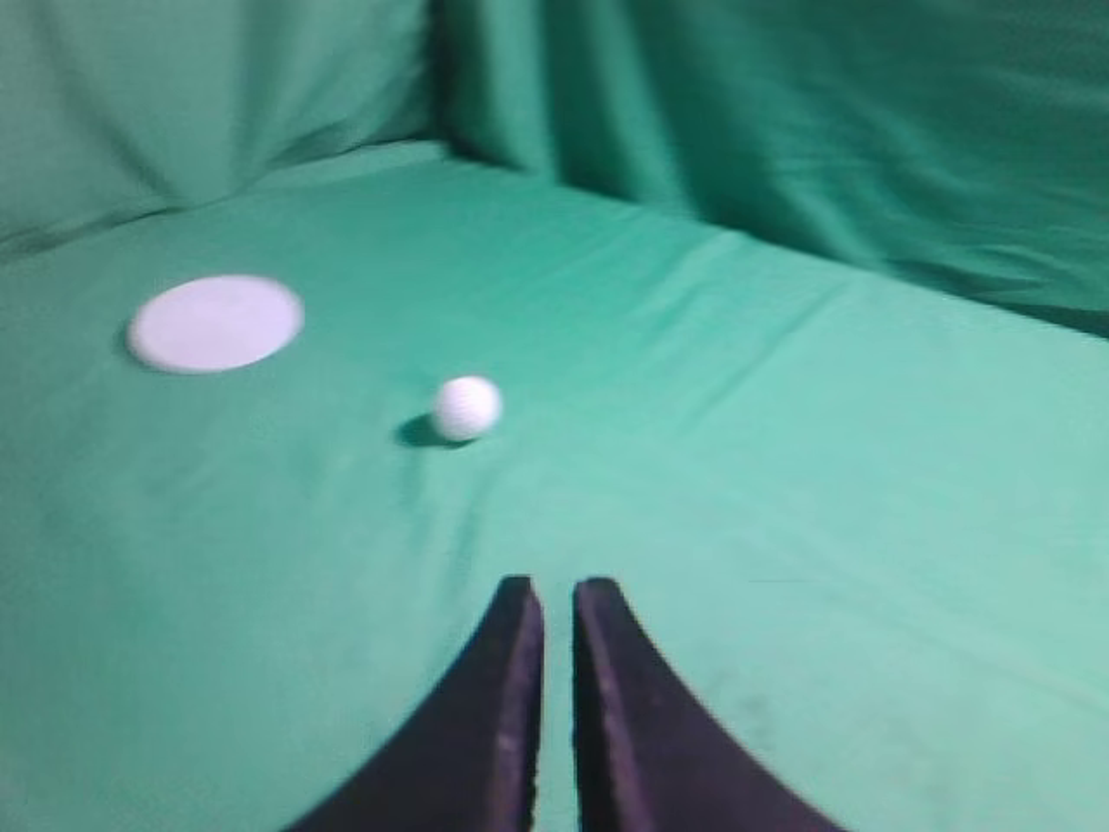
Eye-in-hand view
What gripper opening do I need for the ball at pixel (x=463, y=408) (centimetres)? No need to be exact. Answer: ~4 centimetres
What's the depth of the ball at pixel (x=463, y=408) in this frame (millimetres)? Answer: ~536 millimetres
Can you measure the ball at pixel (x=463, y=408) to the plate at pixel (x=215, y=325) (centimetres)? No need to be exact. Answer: ~26 centimetres
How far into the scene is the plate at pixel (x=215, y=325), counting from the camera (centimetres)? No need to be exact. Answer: ~67 centimetres
